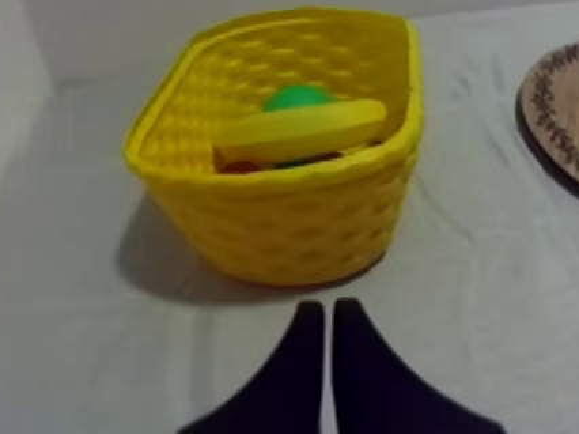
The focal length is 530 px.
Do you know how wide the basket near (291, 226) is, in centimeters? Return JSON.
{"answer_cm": 17.3}
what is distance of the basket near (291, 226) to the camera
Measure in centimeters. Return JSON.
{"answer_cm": 29.1}
